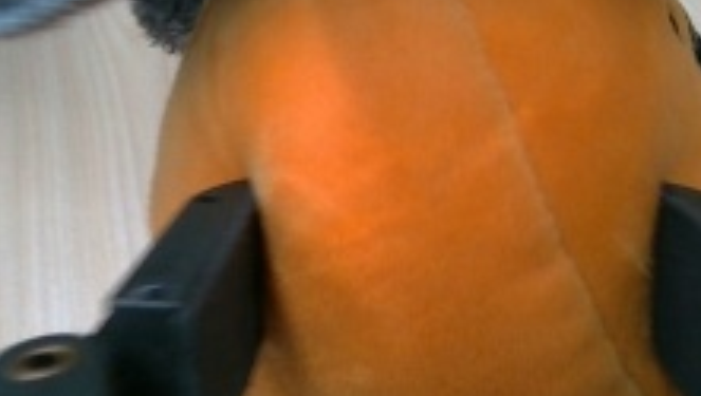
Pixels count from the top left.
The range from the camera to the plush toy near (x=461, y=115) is 0.08 meters.
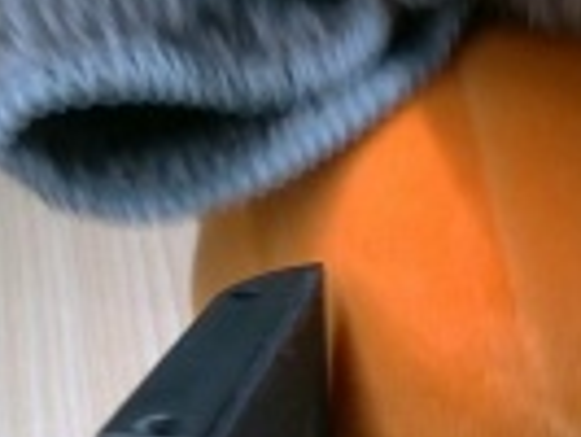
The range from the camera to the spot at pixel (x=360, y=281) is 0.09 meters.
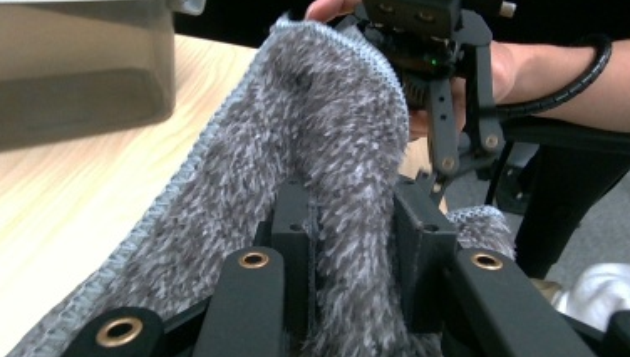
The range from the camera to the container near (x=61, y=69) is 0.27 meters.
